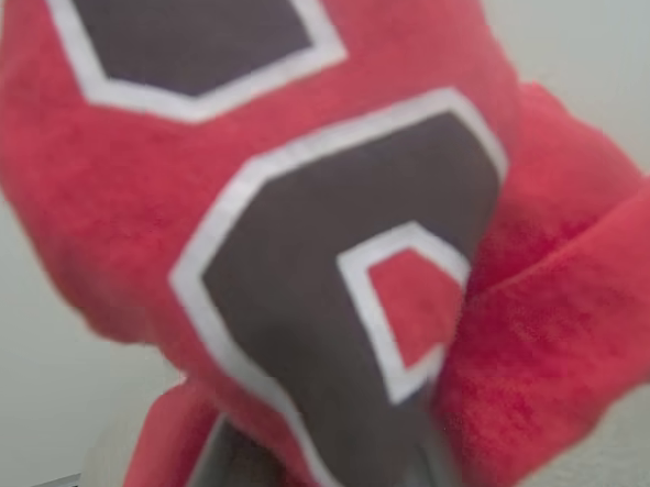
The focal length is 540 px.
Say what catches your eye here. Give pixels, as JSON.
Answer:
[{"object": "numbered garment", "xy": [299, 255]}]

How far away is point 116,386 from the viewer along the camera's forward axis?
773mm

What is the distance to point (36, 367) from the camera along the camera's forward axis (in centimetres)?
72.3

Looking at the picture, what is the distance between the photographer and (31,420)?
743 mm

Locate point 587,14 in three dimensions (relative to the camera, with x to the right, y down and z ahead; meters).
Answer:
(0.419, -0.365, 0.846)

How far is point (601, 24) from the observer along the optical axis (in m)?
0.860

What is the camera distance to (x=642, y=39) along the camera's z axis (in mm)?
894

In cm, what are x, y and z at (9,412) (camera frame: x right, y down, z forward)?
(-42.1, 22.5, 72.6)

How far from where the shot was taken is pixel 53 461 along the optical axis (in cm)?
77.4

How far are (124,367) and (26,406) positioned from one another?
0.433ft

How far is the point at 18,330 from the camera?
69.7cm

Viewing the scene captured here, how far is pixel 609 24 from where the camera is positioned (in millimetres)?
865
